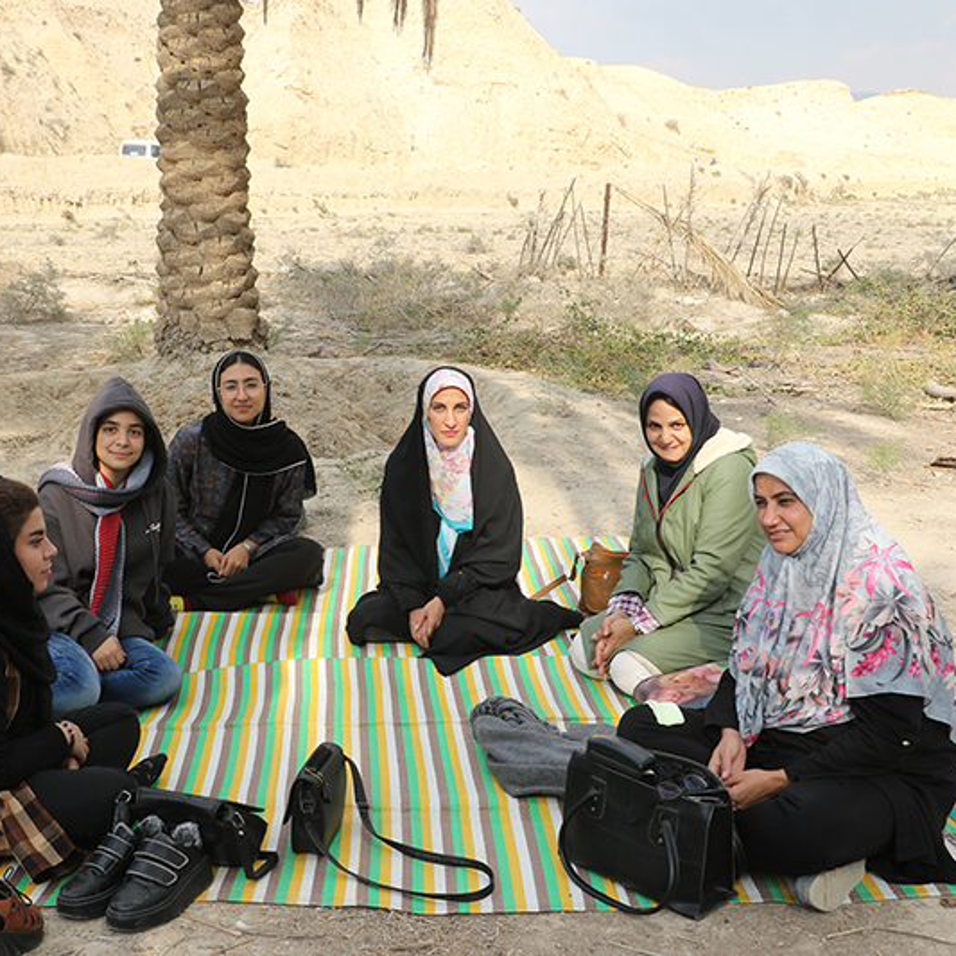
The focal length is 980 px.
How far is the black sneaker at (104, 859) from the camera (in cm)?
230.3
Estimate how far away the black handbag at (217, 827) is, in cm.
240.6
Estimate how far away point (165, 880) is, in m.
2.277
